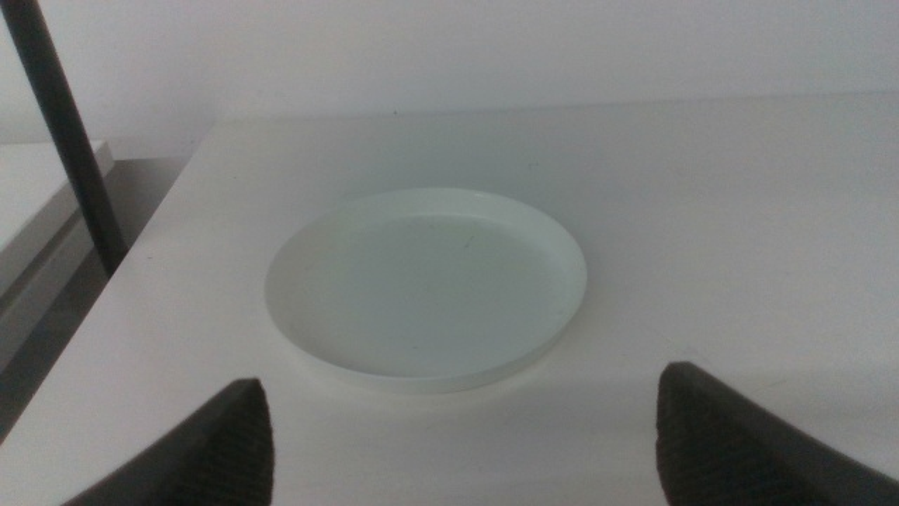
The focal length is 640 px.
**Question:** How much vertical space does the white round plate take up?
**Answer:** 0.7 in

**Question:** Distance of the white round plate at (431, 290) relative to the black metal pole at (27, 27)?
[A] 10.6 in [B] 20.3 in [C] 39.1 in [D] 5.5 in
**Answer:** A

